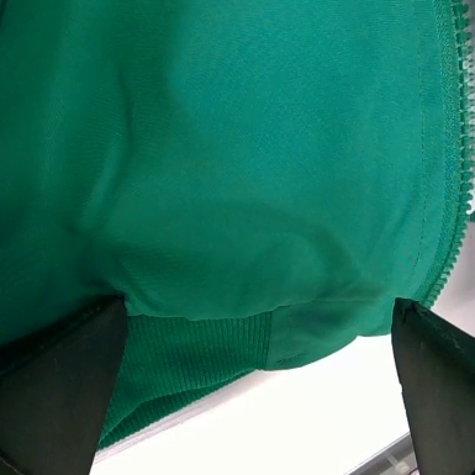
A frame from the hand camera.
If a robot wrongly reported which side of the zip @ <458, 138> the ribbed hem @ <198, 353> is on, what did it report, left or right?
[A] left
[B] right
B
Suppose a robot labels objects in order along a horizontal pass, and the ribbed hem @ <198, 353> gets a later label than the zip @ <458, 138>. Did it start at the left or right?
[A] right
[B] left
A
